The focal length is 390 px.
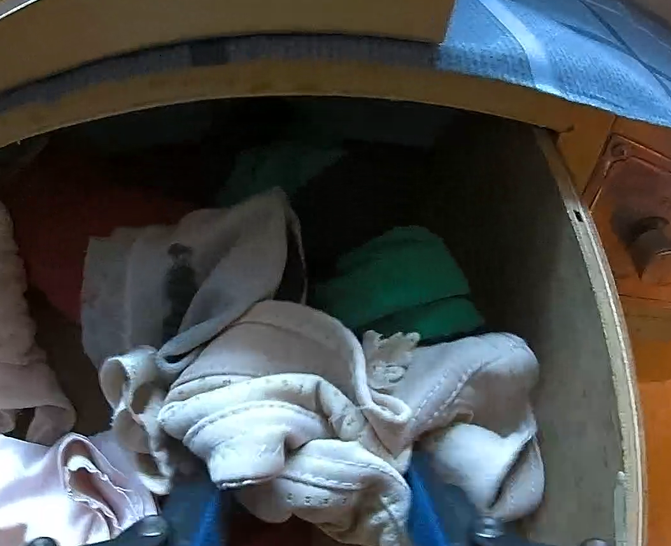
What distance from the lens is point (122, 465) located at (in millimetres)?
95

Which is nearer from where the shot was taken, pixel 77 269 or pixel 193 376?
pixel 193 376

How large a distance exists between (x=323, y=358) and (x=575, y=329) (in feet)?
0.244

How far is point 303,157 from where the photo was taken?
0.142 metres

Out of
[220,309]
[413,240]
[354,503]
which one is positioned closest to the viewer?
[354,503]

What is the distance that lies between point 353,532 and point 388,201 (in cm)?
11.3

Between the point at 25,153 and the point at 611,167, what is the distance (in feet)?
0.876

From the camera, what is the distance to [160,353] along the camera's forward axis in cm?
10.2

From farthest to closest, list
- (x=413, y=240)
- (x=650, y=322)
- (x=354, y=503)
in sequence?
(x=650, y=322) > (x=413, y=240) > (x=354, y=503)

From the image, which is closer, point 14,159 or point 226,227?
point 226,227

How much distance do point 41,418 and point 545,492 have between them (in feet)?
0.614

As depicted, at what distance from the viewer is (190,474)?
88 millimetres

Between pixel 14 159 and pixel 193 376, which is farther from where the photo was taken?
pixel 14 159

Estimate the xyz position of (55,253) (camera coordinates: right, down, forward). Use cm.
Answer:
(-11.6, -1.4, 13.2)

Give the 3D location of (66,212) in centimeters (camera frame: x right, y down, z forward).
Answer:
(-11.5, -3.2, 13.9)

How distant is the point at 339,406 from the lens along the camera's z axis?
0.087m

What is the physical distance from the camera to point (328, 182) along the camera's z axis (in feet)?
0.461

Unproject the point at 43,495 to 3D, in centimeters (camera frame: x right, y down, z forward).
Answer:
(-10.0, 7.0, 8.8)

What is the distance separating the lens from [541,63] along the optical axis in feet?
0.327

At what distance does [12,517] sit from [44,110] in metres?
0.136

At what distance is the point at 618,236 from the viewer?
15.1 cm

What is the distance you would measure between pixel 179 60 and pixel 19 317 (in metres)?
0.119

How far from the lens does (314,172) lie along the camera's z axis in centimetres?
14.1
